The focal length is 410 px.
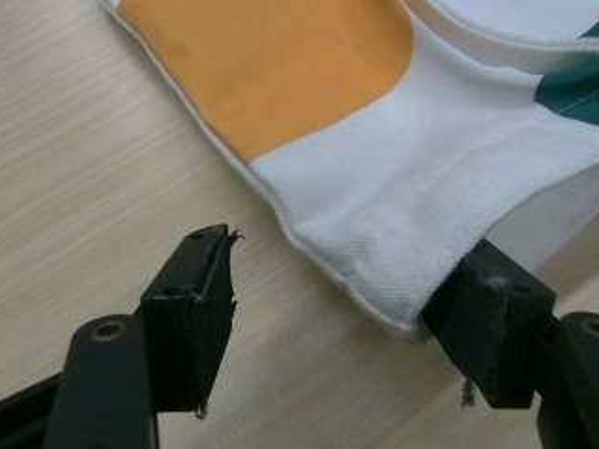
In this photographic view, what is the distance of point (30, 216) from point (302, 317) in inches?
5.84

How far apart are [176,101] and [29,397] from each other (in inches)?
7.30

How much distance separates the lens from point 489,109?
15.9 cm

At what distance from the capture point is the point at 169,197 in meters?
0.200

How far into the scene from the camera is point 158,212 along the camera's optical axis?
19.7cm

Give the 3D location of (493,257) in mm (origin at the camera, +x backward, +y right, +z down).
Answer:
(-84, 40, 7)

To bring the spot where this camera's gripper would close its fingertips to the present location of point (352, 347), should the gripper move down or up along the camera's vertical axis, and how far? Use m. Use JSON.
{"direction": "down", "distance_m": 0.044}

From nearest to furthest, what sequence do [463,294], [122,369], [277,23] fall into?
[122,369], [463,294], [277,23]

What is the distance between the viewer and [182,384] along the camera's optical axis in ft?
0.259

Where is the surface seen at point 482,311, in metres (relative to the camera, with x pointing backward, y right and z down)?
(-0.077, 0.035, 0.017)

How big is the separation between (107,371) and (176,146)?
0.544 ft

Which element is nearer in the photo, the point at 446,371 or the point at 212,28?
the point at 446,371

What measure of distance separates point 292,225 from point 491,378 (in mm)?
82

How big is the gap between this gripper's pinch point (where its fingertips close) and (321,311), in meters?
0.071

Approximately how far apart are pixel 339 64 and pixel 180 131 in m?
0.089

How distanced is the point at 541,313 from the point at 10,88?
0.961ft

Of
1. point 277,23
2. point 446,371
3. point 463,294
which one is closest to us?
point 463,294

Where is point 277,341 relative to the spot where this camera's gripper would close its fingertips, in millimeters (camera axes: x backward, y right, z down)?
(-61, -18, 43)

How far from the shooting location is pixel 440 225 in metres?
0.090

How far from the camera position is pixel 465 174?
0.316 ft

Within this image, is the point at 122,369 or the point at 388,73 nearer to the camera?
the point at 122,369

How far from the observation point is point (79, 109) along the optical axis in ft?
0.755

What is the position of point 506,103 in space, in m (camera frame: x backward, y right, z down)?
(-0.158, 0.081, -0.047)

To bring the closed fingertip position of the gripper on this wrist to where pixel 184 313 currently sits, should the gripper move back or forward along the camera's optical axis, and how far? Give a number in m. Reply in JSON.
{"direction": "back", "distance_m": 0.038}

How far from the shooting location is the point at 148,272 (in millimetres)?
187

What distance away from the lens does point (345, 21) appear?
202mm

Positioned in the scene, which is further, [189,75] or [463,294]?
[189,75]
